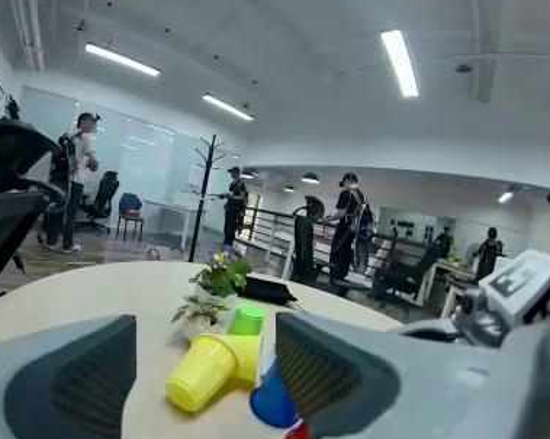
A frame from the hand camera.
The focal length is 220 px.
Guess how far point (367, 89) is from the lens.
About 376.6 cm.
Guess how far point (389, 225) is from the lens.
About 452.3 cm.
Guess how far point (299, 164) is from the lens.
About 481.7 cm.
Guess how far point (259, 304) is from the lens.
About 56.5 cm.
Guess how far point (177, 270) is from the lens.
About 63.9 cm.
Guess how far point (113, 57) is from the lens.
About 210.5 cm.
